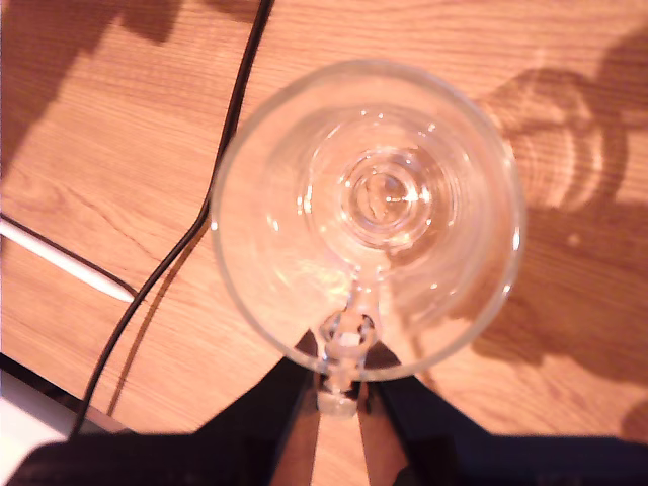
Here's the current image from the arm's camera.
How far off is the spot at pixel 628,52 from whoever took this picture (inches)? 6.7
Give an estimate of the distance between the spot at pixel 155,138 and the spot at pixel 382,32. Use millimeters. 127
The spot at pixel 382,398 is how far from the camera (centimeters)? 9.1
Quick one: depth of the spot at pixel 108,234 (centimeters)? 25.9
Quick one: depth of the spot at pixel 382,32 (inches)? 7.9
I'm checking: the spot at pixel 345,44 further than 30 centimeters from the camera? no
